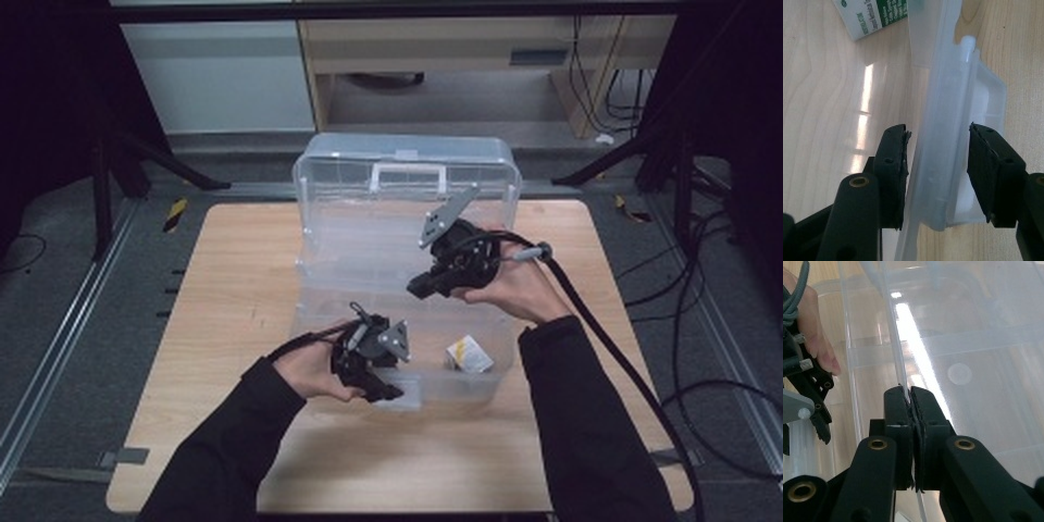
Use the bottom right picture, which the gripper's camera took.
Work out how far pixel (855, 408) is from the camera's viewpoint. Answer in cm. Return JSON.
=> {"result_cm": 27.5}
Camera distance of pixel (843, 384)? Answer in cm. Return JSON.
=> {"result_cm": 30.6}
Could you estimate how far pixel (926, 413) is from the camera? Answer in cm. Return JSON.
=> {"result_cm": 8.6}
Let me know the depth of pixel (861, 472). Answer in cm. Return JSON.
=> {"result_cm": 6.0}
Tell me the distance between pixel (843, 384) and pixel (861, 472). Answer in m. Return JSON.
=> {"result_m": 0.261}
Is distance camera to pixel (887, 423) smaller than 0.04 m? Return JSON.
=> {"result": false}
